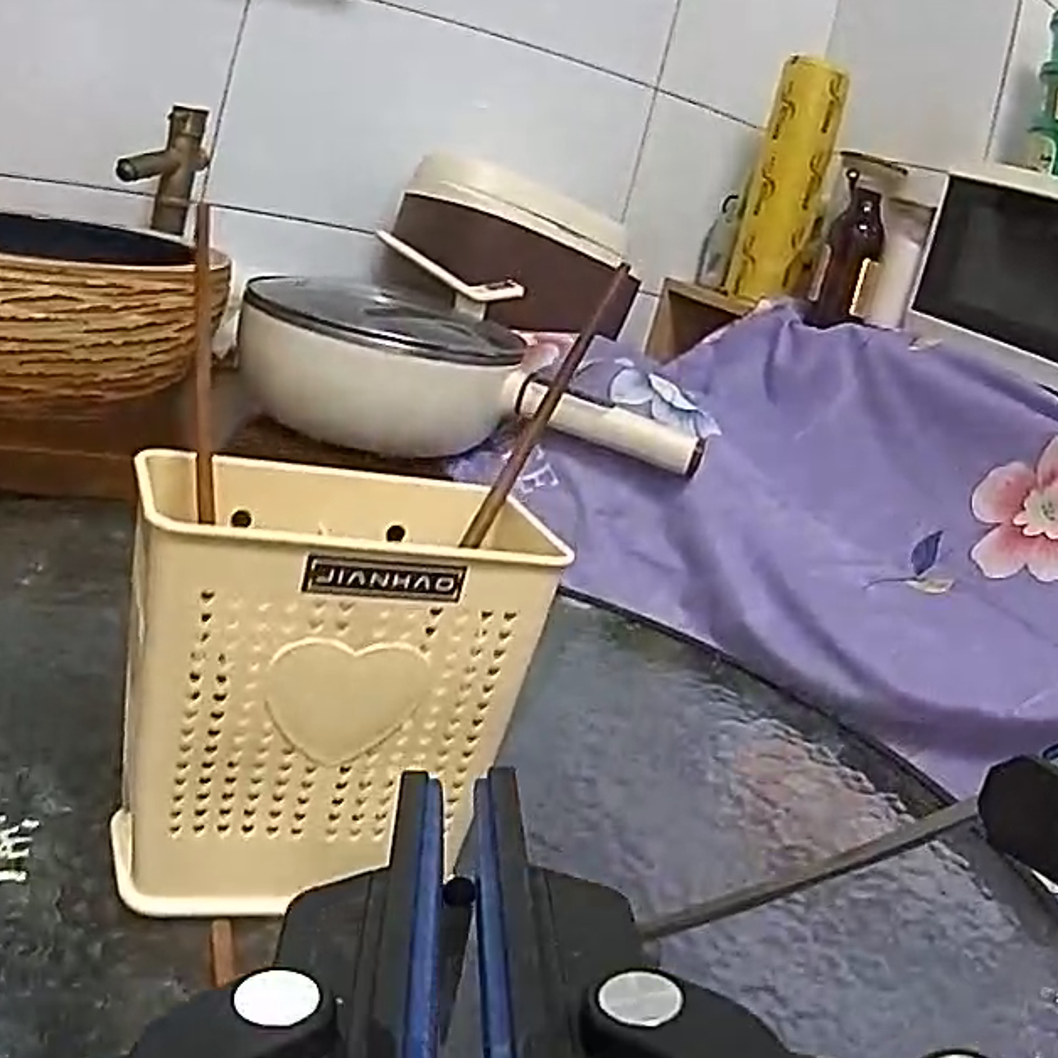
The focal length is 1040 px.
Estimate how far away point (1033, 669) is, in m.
0.804
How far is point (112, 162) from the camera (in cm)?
114.2
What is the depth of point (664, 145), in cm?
143.4
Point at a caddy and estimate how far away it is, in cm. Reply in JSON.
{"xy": [342, 671], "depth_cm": 33.8}
